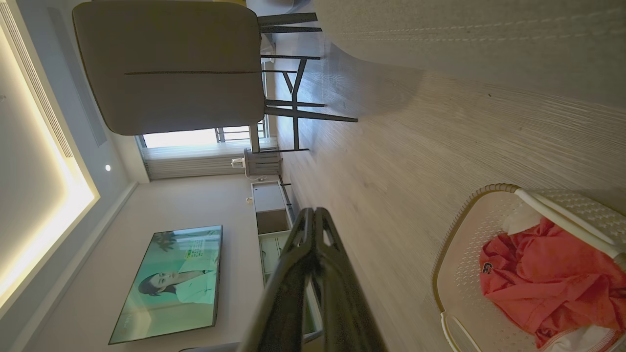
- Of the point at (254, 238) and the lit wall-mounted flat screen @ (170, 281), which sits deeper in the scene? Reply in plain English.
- Between the point at (254, 238) and the lit wall-mounted flat screen @ (170, 281), the greater distance from the camera belongs to the point at (254, 238).
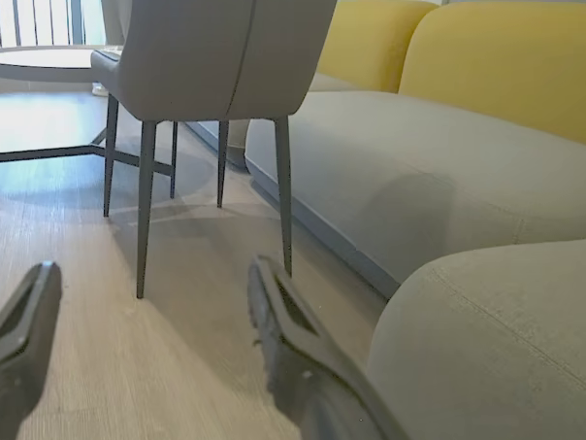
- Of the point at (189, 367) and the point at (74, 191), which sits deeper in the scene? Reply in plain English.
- Between the point at (189, 367) and the point at (74, 191), the greater distance from the camera belongs to the point at (74, 191).
